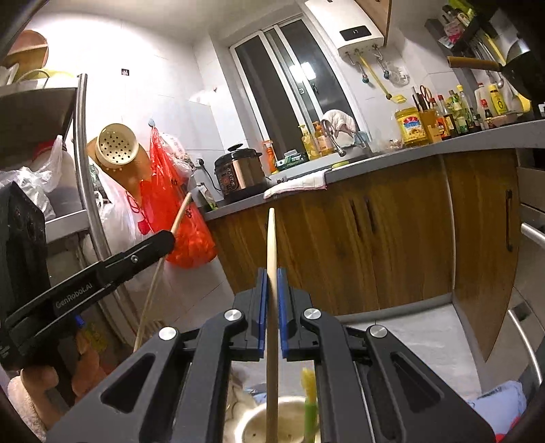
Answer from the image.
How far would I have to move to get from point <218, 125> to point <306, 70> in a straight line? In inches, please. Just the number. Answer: 33.3
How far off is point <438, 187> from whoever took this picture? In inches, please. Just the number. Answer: 25.1
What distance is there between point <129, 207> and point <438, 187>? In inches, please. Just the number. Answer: 46.0
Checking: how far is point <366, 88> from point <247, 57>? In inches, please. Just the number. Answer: 42.8
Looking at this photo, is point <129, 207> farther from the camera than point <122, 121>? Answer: no
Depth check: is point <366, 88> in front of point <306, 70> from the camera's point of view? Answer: yes
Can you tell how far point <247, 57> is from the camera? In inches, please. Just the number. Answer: 56.6
